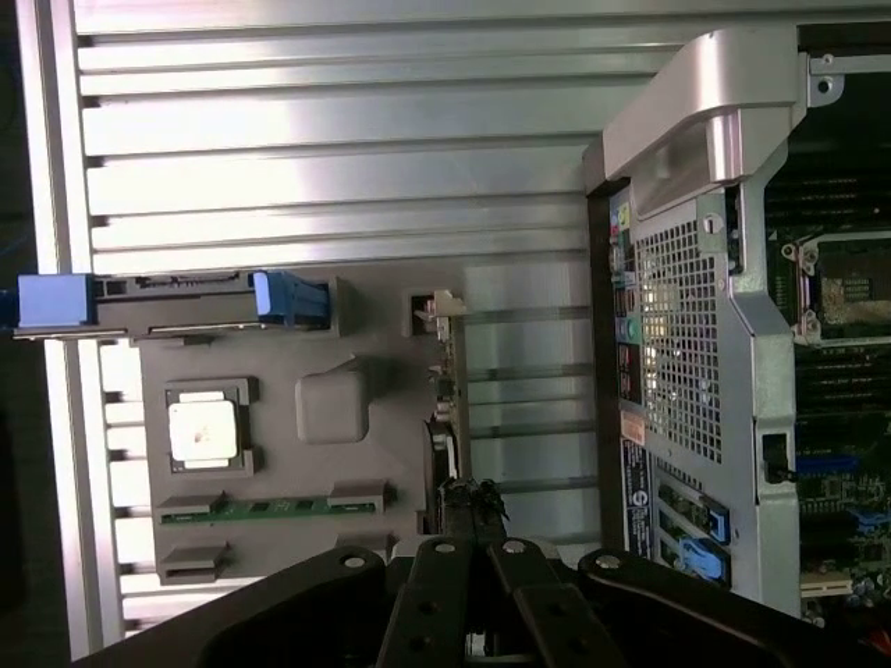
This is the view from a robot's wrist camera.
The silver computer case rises 17cm from the table.
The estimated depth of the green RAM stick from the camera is 35cm.
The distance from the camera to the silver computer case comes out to 25cm.
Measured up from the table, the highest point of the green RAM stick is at 3cm.
